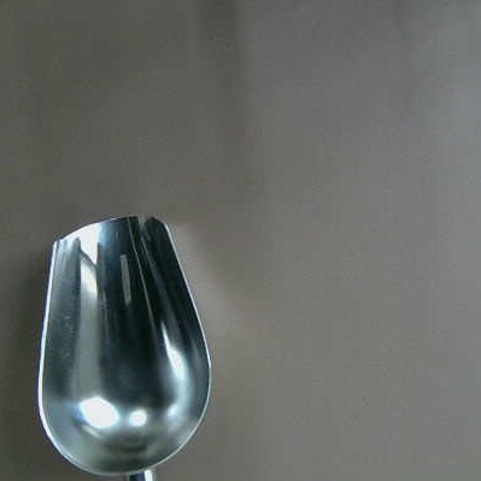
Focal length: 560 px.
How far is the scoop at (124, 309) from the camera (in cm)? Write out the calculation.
Physical size ~ 14.7 cm
Opposite edges: (124, 217), (124, 475)
Apparent size = 475 - 217 = 258 px
Distance from the camera = focal length * physical size / apparent size = 560 * 14.7 / 258 = 31.9 cm
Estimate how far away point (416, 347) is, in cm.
34.0
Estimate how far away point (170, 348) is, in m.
0.322
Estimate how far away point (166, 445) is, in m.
0.312
